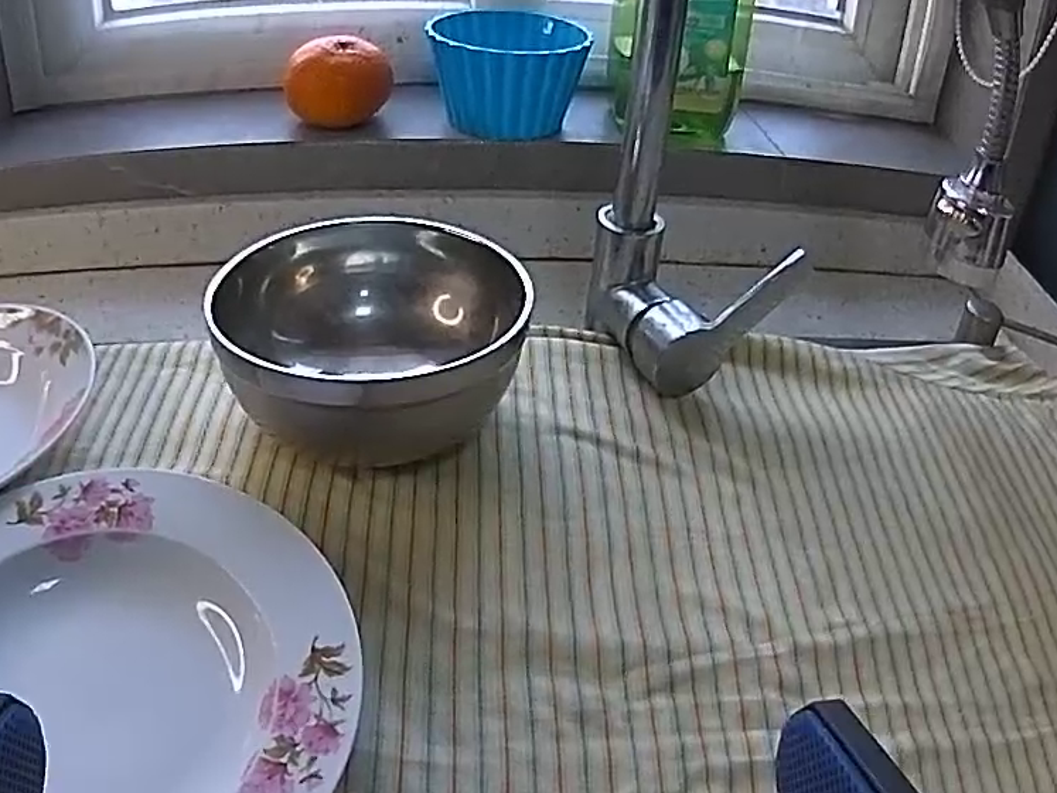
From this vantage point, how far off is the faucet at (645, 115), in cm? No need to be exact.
39cm
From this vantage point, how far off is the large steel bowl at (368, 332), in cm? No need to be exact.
42cm
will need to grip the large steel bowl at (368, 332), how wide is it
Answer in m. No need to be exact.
0.14m
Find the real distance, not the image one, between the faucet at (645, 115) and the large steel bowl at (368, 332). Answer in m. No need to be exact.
0.17m
